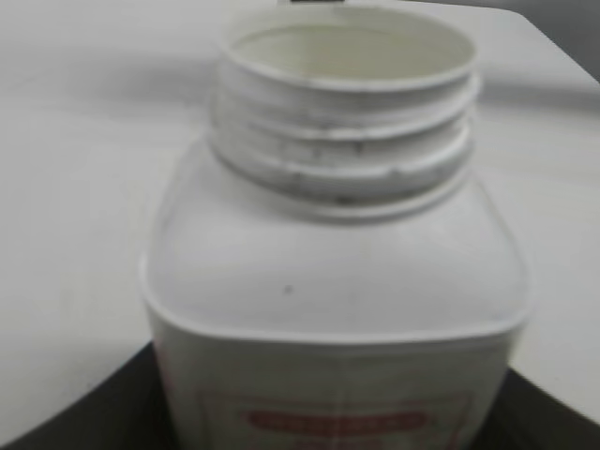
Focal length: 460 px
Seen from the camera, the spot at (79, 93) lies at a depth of 31.6 cm.
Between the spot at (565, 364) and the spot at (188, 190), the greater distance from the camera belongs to the spot at (188, 190).
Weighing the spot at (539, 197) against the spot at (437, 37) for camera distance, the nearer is the spot at (539, 197).
